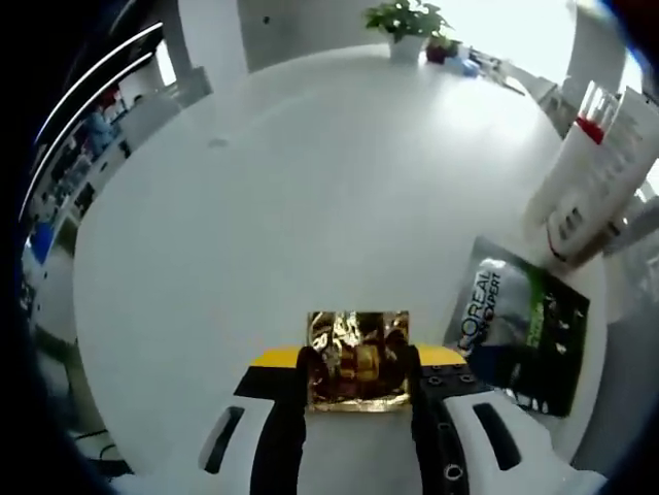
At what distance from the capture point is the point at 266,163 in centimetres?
22.4

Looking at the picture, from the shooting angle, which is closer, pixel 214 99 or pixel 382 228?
pixel 382 228

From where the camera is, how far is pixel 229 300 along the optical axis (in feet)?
0.470

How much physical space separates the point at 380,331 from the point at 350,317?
2.2cm

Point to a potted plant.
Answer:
(407, 23)

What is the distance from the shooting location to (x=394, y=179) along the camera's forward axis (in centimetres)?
19.6

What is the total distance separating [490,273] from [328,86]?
46.7cm

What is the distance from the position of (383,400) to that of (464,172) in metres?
0.225

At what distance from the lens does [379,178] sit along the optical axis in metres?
0.198

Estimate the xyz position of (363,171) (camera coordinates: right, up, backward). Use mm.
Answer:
(14, 81, -204)

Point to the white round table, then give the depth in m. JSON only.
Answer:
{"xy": [309, 186], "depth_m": 0.198}

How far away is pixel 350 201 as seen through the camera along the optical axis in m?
0.185

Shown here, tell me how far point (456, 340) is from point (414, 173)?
0.158 m

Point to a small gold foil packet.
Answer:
[357, 332]

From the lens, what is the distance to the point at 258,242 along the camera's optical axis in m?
0.168

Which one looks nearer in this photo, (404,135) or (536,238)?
(536,238)

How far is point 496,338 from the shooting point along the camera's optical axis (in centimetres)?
11.7

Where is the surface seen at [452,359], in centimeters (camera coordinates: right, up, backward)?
(4.5, -4.6, -8.0)

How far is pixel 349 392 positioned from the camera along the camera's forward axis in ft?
0.357

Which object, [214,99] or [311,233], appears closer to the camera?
[311,233]
